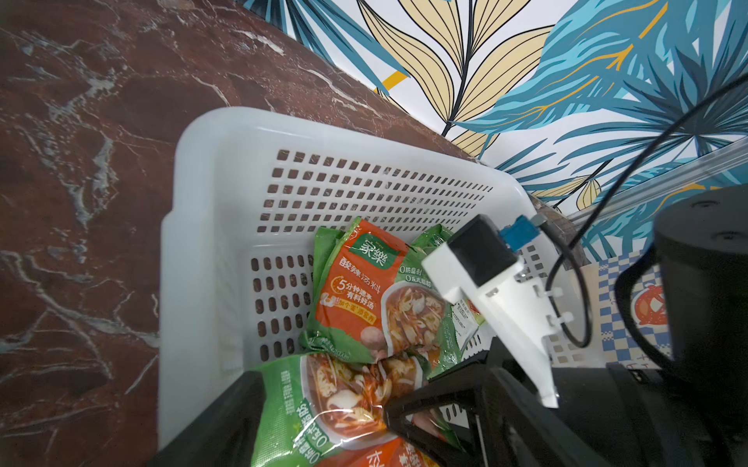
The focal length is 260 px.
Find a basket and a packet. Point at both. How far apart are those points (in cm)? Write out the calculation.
Basket: at (274, 176), depth ≈ 17.4 cm
Packet: at (380, 312), depth ≈ 21.4 cm
Difference across the image ≈ 12.0 cm
Depth difference = 21.4 − 17.4 = 4.0 cm
Straight-line distance = √(difference across the image² + depth difference²) = √(12.0² + 4.0²) = 12.6 cm
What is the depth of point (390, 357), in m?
0.201
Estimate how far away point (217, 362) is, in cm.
9.7
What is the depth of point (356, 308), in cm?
20.5
